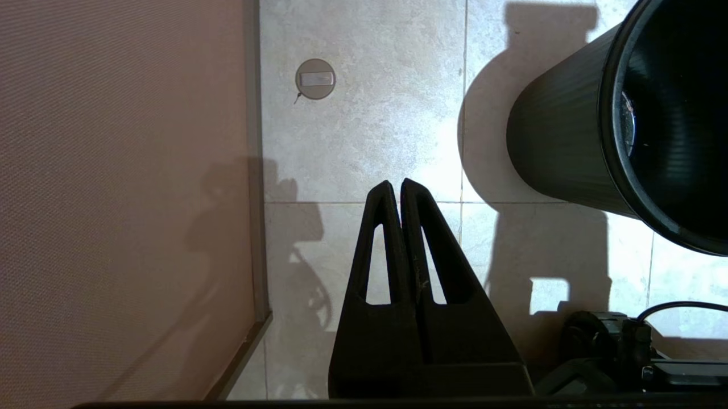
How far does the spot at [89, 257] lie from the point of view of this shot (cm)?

22.4 cm

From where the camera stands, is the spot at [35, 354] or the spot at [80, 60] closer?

the spot at [35, 354]

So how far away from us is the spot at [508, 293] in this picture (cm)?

60.0 cm

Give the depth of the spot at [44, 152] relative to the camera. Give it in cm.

19.3 cm

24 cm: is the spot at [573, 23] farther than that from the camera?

yes

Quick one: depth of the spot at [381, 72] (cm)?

55.6 cm

